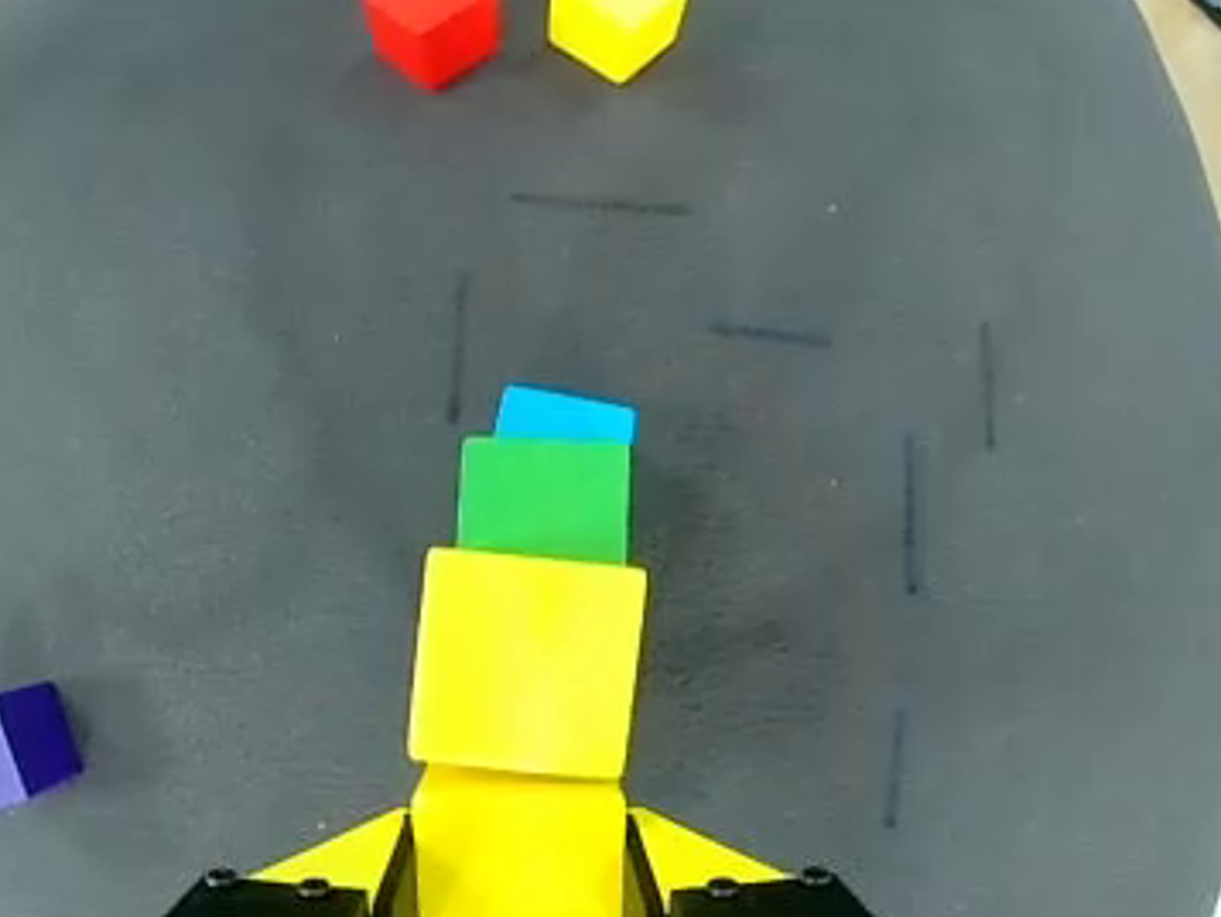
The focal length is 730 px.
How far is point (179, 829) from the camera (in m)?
0.179
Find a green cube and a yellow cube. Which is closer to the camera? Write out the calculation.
Green cube: at (542, 497), depth: about 12.6 cm
Yellow cube: at (528, 641), depth: about 9.7 cm
Depths: 9.7 < 12.6
Answer: yellow cube
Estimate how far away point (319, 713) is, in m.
0.181
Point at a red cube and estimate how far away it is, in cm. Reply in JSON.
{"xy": [436, 8], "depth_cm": 15.8}
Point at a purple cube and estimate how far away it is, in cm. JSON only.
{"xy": [1, 744], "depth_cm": 14.7}
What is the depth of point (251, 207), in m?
0.184
